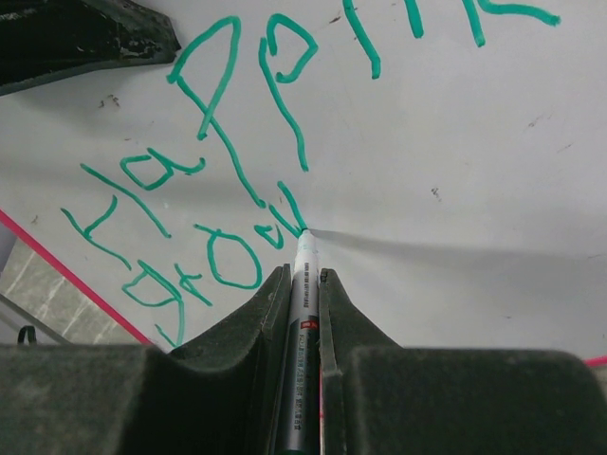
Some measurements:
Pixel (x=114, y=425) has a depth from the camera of 0.032 m.
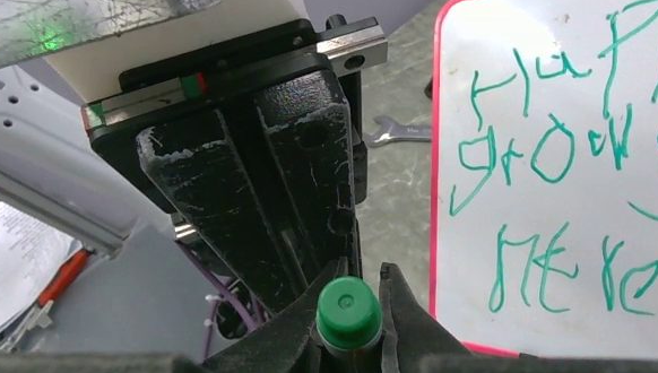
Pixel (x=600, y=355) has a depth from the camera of 0.322 m.
